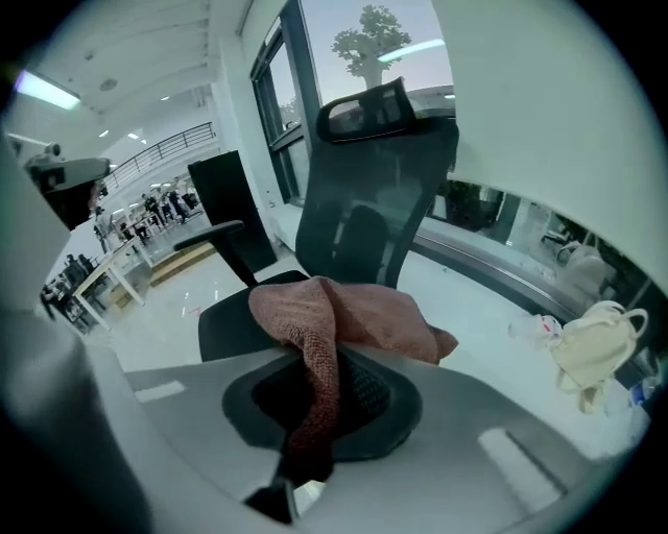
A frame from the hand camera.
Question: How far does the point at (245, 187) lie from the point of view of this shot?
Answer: ~109.2 cm

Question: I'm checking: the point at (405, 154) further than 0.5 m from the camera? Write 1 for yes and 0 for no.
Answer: 0

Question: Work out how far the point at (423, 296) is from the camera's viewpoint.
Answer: ~49.7 cm

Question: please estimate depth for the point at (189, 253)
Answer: ~199.9 cm

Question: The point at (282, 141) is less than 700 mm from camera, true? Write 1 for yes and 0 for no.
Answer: 0

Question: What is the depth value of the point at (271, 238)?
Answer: ~185.9 cm

